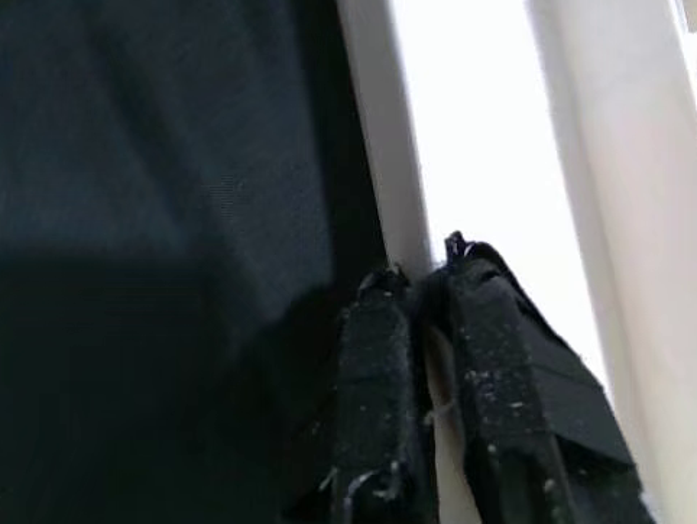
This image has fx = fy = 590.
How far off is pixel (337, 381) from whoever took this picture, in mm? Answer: I'd estimate 70 millimetres.
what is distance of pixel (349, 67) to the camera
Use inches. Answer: The depth is 4.8 inches.
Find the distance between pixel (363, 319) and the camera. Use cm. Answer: It's roughly 8.0 centimetres from the lens.
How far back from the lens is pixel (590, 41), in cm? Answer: Somewhere near 14.9 centimetres.
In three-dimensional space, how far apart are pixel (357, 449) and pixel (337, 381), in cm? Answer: It comes to 1.0 centimetres.
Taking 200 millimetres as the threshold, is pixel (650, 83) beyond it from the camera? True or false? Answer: false
